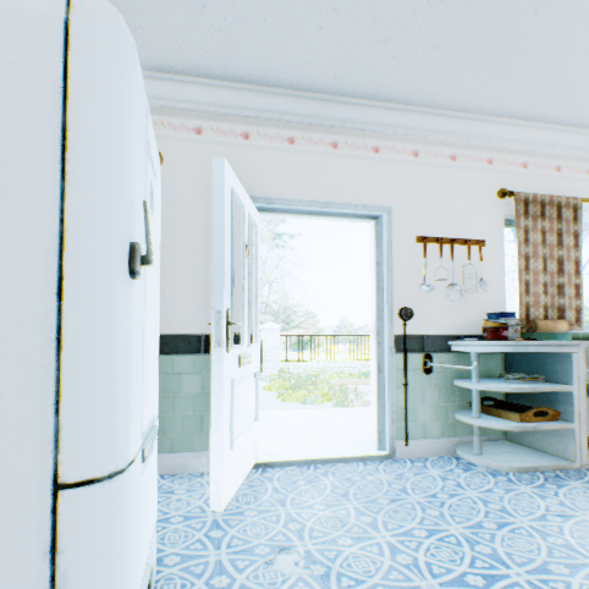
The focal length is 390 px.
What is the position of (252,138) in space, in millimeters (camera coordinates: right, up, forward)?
(-374, 1337, 3492)

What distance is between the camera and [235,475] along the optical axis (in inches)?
97.5

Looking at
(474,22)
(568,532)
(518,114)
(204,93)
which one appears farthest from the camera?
(518,114)

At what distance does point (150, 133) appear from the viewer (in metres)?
1.48

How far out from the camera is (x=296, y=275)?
2953 inches

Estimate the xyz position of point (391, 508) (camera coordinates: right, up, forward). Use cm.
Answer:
(61, -136, 240)

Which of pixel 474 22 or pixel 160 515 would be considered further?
pixel 474 22

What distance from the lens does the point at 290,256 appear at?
244 ft

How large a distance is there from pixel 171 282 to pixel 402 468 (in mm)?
2453

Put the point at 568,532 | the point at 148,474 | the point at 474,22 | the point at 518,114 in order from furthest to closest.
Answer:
the point at 518,114 → the point at 474,22 → the point at 568,532 → the point at 148,474

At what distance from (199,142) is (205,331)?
160 cm

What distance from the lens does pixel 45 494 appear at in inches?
33.8

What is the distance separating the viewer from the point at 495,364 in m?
3.82

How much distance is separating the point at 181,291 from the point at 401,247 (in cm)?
203

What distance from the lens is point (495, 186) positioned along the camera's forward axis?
4.05 metres

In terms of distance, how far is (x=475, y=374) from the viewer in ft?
10.9

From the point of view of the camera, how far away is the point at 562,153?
4268 millimetres

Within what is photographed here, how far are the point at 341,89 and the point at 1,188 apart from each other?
3175 millimetres

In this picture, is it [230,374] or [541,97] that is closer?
[230,374]

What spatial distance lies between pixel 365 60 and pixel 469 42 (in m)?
0.73

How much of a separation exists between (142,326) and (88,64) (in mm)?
724

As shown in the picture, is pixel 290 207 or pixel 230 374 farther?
pixel 290 207

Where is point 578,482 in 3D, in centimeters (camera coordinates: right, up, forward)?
(213, -142, 294)
